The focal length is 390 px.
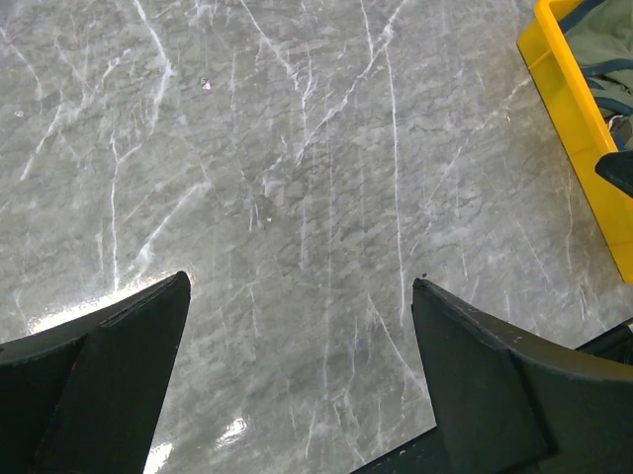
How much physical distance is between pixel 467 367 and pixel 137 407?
90mm

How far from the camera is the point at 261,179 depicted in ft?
1.313

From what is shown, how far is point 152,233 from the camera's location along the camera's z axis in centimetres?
36.8

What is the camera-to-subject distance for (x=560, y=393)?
0.060 meters

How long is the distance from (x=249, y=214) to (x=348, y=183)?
0.368 feet

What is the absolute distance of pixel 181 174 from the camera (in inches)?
15.14

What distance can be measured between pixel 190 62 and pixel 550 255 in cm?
46.3

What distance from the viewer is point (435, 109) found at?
0.462m

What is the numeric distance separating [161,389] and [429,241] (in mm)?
351

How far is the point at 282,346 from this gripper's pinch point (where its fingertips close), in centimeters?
23.9

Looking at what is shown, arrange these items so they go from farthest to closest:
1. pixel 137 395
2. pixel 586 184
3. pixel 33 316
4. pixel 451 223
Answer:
pixel 586 184 → pixel 451 223 → pixel 33 316 → pixel 137 395

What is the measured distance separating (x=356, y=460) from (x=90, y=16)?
1.708 feet

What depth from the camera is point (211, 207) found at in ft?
1.259

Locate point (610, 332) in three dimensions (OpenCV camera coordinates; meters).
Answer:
(0.348, 0.109, 0.450)

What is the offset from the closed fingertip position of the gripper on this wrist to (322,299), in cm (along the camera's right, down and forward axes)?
(1.4, 4.3, 23.9)

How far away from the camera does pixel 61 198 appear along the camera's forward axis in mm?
357

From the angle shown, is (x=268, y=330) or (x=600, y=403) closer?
(x=600, y=403)

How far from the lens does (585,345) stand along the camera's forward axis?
0.440 m

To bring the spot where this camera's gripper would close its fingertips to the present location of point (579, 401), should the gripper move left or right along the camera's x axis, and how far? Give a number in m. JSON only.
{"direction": "right", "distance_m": 0.044}

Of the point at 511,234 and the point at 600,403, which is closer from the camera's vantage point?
the point at 600,403

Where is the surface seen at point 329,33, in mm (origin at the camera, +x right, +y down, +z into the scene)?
(17, -244, 453)

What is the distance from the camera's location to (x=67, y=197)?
14.10 inches

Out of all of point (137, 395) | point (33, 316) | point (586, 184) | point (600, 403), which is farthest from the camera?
point (586, 184)

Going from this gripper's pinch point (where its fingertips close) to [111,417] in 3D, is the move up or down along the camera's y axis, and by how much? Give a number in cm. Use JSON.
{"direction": "down", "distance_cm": 2.6}

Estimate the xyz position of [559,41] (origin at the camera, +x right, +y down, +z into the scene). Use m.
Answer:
(0.282, -0.229, 0.443)

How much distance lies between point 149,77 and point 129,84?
22 mm

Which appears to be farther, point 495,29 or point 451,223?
point 495,29
